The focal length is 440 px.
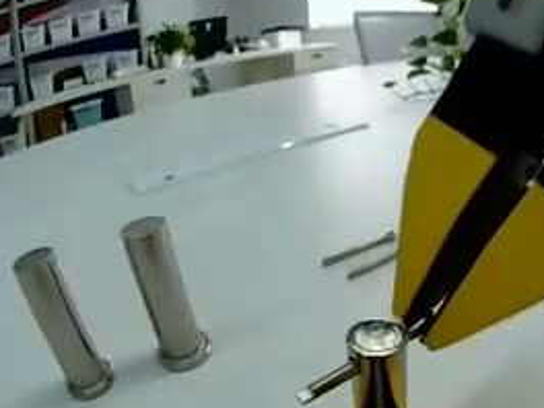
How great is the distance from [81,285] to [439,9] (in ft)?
2.318

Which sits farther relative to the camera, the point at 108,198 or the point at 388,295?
the point at 108,198

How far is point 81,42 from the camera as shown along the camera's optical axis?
4356 millimetres

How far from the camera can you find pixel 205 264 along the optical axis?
262 mm

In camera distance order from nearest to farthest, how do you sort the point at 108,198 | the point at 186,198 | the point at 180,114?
the point at 186,198 → the point at 108,198 → the point at 180,114

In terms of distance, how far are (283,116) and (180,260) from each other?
0.416 meters

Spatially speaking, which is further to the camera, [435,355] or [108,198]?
[108,198]

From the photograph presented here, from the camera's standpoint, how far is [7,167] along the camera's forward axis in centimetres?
69.8

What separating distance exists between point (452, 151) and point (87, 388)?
17.1cm

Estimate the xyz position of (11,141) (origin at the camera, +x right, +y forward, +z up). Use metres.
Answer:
(-2.849, 4.073, 0.685)

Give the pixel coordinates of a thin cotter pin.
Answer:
[324,386]

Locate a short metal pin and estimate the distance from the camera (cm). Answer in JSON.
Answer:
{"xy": [376, 378], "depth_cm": 9.1}

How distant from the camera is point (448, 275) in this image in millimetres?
91

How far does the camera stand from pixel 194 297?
23.1 centimetres

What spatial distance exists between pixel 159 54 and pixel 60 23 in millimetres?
1977

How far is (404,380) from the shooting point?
0.095 m

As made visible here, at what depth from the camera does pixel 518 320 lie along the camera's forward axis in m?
0.166

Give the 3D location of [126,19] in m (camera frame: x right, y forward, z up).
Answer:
(-1.734, 4.477, 2.055)

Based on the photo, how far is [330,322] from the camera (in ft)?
0.631
